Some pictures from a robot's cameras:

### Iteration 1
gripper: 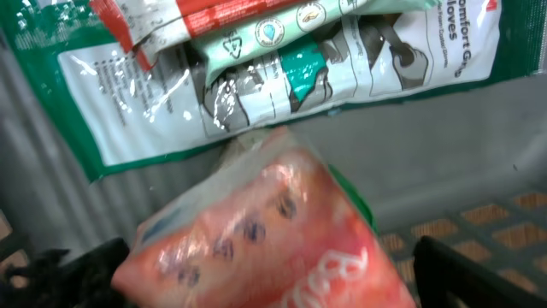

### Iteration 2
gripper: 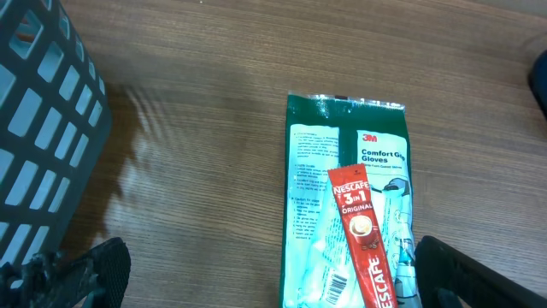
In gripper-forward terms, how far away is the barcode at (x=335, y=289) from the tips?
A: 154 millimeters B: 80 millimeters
B
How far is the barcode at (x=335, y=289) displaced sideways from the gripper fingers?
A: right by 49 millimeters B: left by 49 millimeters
A
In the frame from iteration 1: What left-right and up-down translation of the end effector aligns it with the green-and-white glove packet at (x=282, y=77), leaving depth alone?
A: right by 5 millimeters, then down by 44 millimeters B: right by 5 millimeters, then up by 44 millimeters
B
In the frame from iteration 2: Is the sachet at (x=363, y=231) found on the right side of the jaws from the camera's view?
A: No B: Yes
B
